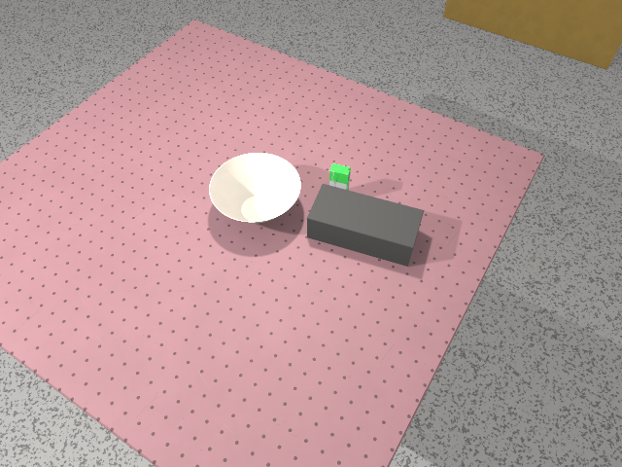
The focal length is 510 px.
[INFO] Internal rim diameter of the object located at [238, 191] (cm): 14.2
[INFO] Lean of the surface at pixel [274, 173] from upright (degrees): 36
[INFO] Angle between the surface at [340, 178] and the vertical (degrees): 1
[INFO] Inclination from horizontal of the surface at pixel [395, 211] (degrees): 0
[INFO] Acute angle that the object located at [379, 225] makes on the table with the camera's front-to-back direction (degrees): 70
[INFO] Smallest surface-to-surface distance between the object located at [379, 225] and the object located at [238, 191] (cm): 2.6
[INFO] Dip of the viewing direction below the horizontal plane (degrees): 54
